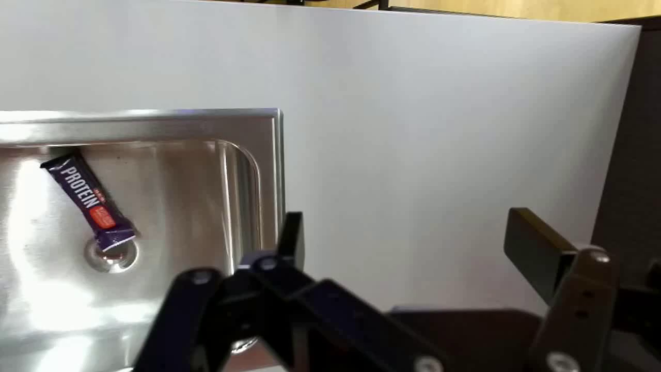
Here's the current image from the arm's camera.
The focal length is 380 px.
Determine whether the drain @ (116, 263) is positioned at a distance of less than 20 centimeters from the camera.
no
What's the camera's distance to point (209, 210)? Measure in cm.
Looks like 56.5 centimeters.
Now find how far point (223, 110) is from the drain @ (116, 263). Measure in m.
About 0.307 meters apart.
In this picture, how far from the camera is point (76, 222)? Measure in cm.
Point (76, 222) sits about 52.3 centimeters away.
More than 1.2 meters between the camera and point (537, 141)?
no
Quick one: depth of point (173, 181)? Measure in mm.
Roughly 540 millimeters from the viewpoint.
